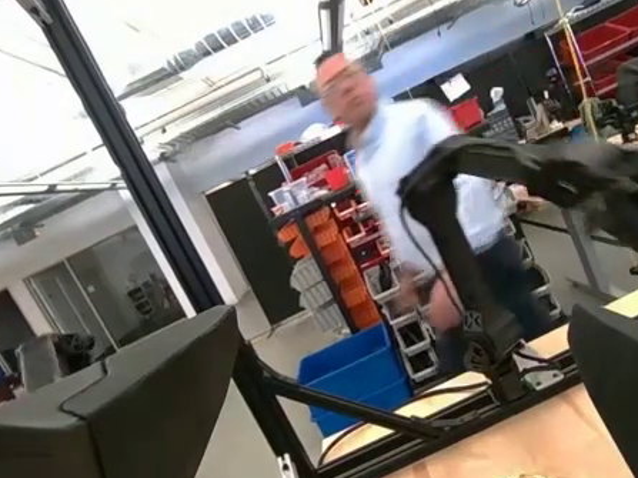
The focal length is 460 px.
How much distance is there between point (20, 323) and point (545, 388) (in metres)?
5.773

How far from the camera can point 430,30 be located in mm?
4788

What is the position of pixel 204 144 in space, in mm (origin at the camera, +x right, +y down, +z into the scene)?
(-1226, -1022, 5149)

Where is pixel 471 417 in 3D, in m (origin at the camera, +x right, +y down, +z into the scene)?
(0.248, 0.289, 0.726)

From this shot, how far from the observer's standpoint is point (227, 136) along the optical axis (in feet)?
16.820

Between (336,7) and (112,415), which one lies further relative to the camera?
(336,7)

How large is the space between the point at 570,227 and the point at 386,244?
1.096 meters

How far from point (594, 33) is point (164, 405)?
5473 mm

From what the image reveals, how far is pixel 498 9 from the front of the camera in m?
4.699

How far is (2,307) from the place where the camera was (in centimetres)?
520.7

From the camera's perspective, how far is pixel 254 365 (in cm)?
70.3

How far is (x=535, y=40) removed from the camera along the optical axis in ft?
14.957

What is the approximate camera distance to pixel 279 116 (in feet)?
16.621

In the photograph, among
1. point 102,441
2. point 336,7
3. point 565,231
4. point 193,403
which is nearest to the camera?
point 102,441

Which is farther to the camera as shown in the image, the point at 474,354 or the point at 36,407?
the point at 474,354

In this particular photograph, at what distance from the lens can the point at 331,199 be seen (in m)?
2.461

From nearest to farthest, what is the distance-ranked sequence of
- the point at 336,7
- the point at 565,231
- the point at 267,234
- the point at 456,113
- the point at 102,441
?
the point at 102,441 < the point at 456,113 < the point at 336,7 < the point at 565,231 < the point at 267,234

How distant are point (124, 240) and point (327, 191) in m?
3.423

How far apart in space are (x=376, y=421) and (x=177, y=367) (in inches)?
28.33

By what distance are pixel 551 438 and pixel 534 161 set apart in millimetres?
408

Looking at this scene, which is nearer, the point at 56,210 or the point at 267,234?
the point at 267,234

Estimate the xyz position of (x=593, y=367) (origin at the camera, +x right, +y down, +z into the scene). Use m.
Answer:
(0.057, 0.027, 0.091)

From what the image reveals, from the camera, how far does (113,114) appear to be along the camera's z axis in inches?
26.03
